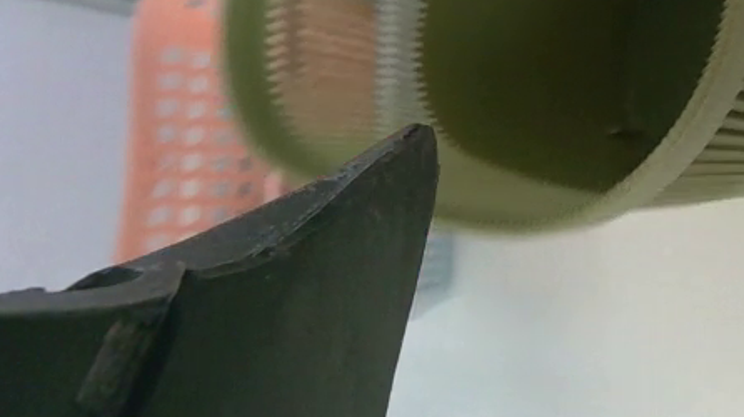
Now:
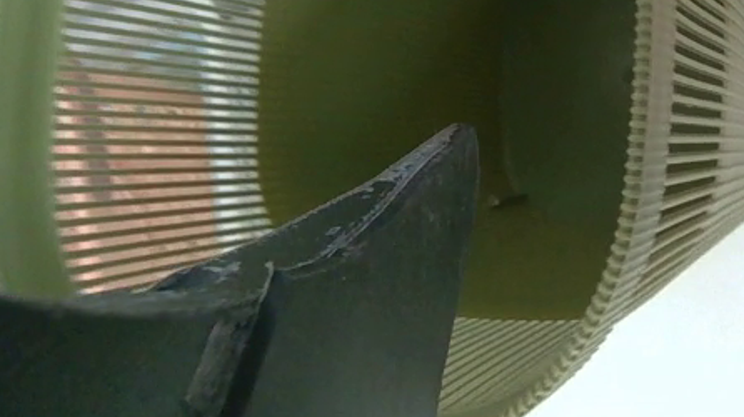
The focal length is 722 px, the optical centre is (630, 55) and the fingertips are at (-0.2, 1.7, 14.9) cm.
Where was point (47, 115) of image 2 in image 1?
[264, 12]
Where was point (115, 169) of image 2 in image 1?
[307, 61]
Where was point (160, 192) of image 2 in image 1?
[337, 83]
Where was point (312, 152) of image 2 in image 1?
[454, 67]
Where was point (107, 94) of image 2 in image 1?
out of view
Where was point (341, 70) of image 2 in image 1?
[492, 5]
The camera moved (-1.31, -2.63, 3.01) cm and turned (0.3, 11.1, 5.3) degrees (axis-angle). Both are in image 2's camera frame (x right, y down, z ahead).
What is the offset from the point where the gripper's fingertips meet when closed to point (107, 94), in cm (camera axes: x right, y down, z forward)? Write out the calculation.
Match in image 1: out of view, so can't triangulate
Estimated depth: about 26.5 cm
Right of the camera: about -19.4 cm
Down from the camera: about 1.4 cm
From the fingertips = (right, down, depth) - fingertips = (-19.4, 1.4, 26.5) - (-0.2, 1.7, 14.9) = (-19.2, -0.3, 11.6) cm
If I closed now, would that point be between the fingertips? no
